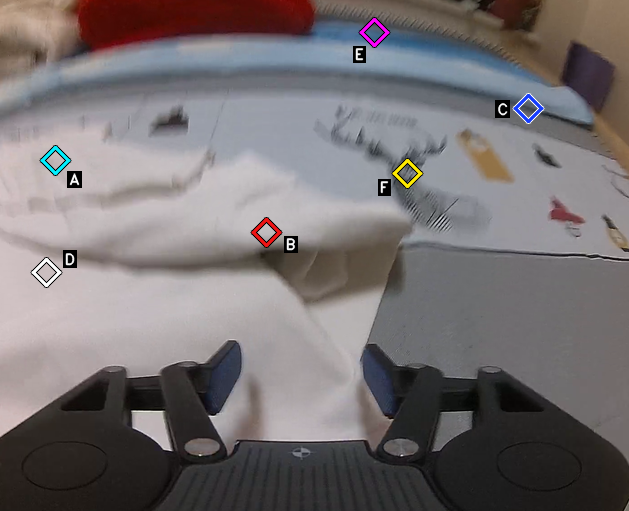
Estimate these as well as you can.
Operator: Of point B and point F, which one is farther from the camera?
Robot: Point F, I'd say.
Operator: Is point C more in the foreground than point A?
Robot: No.
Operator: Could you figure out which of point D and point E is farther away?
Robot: Probably point E.
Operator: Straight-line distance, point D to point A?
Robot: That's roughly 18.3 cm.
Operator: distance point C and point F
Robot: That's roughly 52.8 cm.
